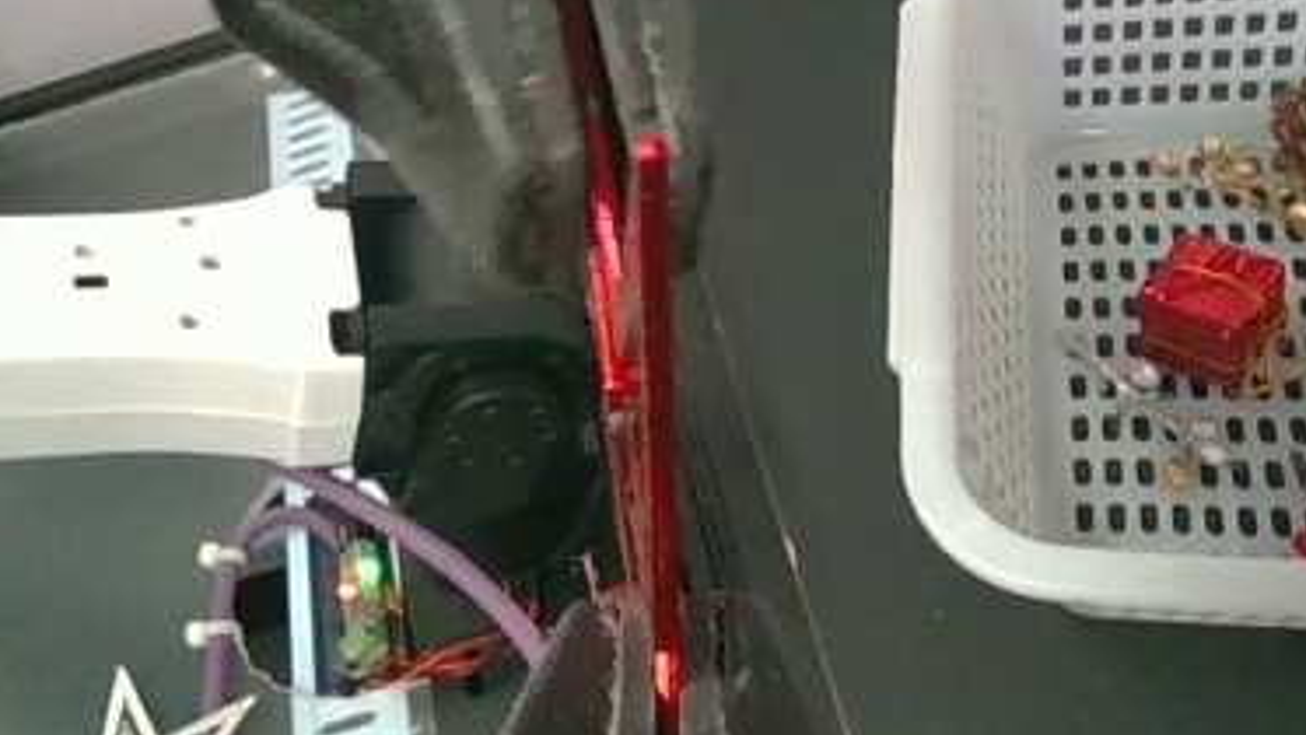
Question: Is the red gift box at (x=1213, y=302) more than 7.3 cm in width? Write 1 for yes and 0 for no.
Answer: 0

